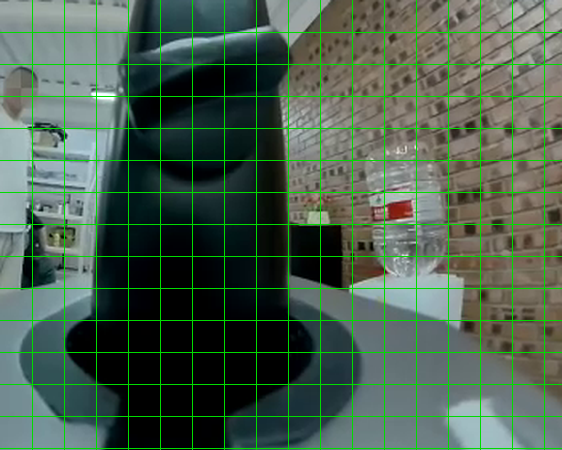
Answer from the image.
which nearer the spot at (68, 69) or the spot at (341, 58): The spot at (341, 58).
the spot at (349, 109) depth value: 109.6 centimeters.
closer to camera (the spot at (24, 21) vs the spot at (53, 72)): The spot at (24, 21).
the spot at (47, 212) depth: 163.6 centimeters.
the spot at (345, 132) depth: 114.6 centimeters.
